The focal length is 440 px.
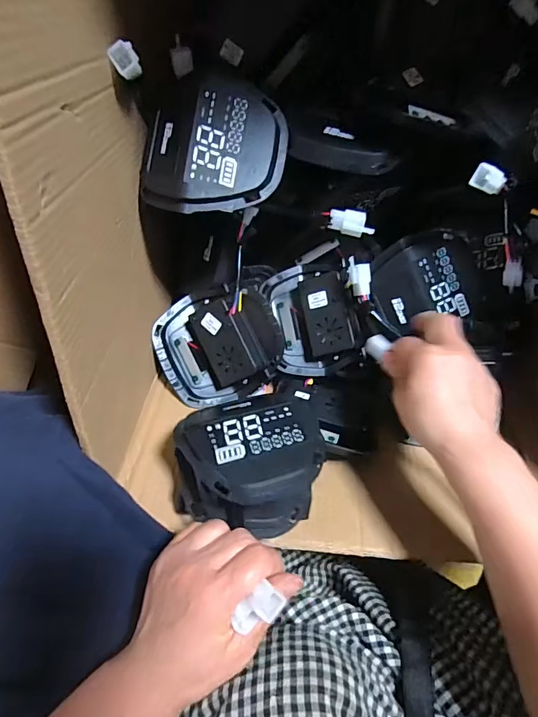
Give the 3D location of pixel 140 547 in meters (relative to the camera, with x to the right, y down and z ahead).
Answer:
(-0.100, 0.148, 0.347)

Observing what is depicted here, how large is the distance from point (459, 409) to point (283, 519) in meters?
0.168

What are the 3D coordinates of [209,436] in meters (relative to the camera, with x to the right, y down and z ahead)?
(-0.050, 0.065, 0.371)

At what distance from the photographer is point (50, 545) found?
0.311 metres

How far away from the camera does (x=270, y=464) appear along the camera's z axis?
36.2 cm

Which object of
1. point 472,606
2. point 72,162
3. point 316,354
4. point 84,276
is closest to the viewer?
point 72,162

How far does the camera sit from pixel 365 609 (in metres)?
0.391

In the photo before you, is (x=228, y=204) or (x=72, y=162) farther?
(x=228, y=204)

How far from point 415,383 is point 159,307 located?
0.952 feet

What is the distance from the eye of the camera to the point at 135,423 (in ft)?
1.457

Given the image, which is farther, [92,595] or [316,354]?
[316,354]

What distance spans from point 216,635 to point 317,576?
20.8cm

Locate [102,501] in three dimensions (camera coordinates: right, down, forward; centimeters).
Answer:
(-12.5, 10.8, 33.5)

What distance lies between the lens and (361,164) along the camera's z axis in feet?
1.305

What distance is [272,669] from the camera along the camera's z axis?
294 millimetres

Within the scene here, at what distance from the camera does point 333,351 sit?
488mm

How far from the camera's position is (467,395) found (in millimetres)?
340

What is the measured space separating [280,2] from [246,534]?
463 mm

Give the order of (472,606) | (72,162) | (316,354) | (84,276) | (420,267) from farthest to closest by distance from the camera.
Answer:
(316,354) > (420,267) > (472,606) > (84,276) > (72,162)

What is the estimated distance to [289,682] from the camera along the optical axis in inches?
11.19

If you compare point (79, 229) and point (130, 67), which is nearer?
point (79, 229)

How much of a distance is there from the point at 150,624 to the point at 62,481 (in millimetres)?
118

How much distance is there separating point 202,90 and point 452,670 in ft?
1.663
